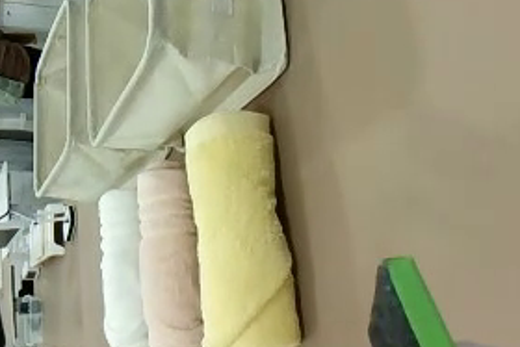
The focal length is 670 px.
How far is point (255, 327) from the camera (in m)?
0.520
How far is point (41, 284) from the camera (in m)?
2.937
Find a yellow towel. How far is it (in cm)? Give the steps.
Pixel: (242, 234)
Endpoints: (197, 240), (282, 233)
Size in pixels = √((282 − 197)² + (240 − 233)²) = 85 px
Physical size ≈ 7.5 cm
Distance from the camera = focal length × physical size / size in pixels = 670 × 7.5 / 85 = 59.1 cm
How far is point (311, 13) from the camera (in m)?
0.565
